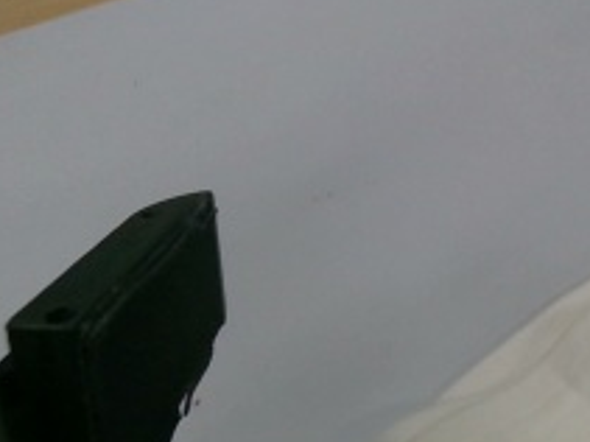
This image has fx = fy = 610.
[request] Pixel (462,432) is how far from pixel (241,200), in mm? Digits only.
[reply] 118
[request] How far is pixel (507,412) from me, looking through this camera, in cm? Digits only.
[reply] 17.7
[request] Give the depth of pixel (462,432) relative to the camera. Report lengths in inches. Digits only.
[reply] 6.9
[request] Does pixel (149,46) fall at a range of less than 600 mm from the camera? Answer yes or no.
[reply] yes
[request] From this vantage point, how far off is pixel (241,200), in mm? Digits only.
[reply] 241
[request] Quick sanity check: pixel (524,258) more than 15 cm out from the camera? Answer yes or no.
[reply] yes
